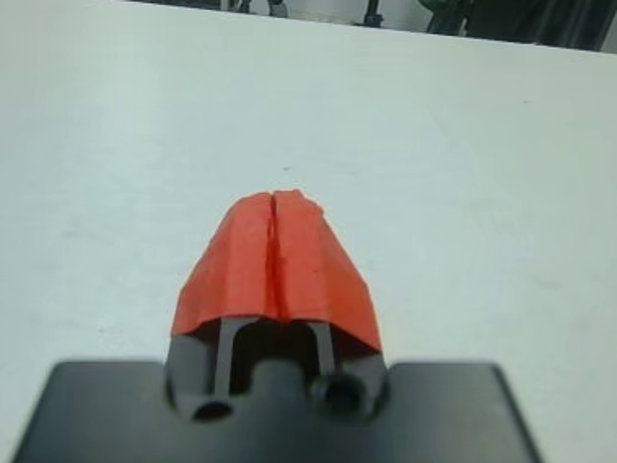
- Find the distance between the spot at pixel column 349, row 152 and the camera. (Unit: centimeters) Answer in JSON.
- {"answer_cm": 30.1}
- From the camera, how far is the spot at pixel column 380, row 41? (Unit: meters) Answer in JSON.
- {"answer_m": 0.543}
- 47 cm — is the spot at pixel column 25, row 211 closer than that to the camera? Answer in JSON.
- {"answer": true}
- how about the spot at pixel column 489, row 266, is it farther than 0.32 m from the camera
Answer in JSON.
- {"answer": false}
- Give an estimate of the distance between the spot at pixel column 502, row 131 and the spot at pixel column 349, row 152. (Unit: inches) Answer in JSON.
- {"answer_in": 5.1}
